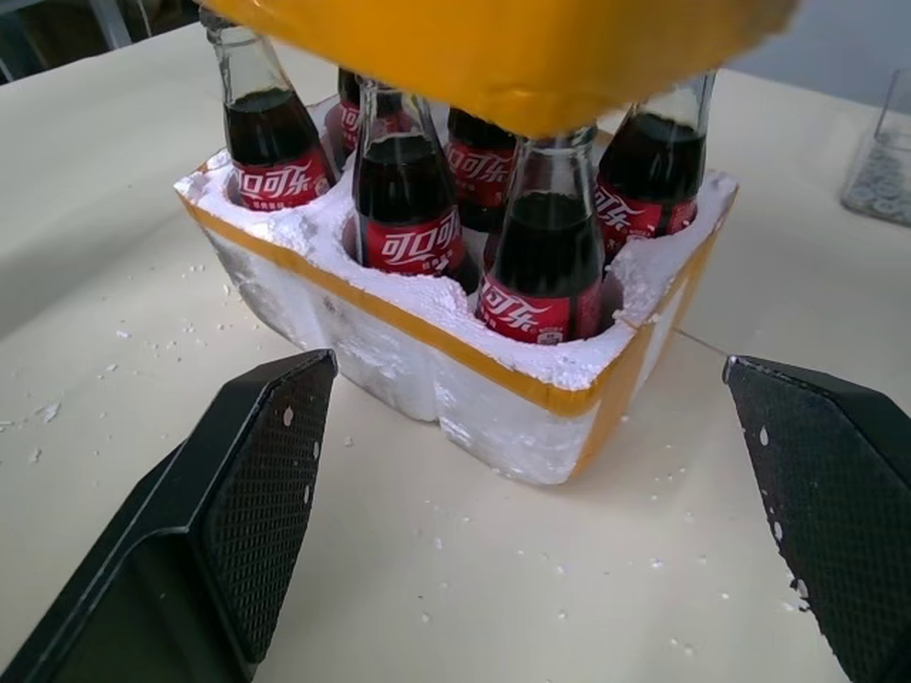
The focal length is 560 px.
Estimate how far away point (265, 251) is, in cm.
27.1
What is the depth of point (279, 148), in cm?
27.4
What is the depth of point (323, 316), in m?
0.28
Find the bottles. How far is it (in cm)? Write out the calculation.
Position in the image: (406, 214)
Opposite edges: (353, 179), (453, 176)
Apparent span = √((453 - 353)² + (179 - 176)²) = 100 px
Actual span ≈ 4.2 cm
Depth = focal length × actual span / apparent span = 560 × 4.2 / 100 = 23.5 cm
